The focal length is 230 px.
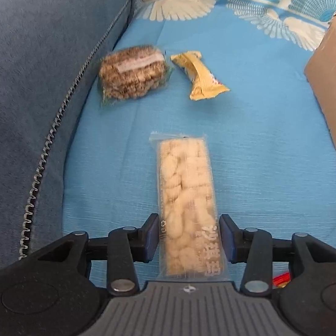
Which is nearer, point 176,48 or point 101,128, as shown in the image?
point 101,128

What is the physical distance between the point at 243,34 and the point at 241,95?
172 mm

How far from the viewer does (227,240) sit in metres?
0.11

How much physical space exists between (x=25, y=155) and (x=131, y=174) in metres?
0.09

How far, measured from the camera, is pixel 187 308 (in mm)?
53

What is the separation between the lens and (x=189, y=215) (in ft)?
0.46

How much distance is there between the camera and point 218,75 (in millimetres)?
273

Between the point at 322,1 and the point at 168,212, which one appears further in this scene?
the point at 322,1

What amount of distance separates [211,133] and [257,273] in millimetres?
176

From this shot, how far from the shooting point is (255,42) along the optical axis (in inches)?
12.78

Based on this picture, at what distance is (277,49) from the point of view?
322 millimetres

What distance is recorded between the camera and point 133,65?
23.8 centimetres

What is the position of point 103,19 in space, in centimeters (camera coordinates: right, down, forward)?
(-9.0, -19.2, 24.4)

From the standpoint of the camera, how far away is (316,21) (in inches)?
15.43

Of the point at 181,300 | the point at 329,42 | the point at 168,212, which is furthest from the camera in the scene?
the point at 329,42

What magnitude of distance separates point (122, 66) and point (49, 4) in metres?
0.12

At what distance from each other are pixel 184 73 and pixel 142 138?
0.361 ft

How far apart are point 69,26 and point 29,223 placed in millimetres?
169

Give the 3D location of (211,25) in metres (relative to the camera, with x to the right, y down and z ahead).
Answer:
(0.072, -0.255, 0.345)

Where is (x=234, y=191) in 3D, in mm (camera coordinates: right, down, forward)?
(59, 21, 195)

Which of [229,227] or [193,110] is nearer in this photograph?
[229,227]

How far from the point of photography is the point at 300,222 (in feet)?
0.59

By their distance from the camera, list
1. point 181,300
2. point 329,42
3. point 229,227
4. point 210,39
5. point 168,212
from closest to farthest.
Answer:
point 181,300 → point 229,227 → point 168,212 → point 329,42 → point 210,39
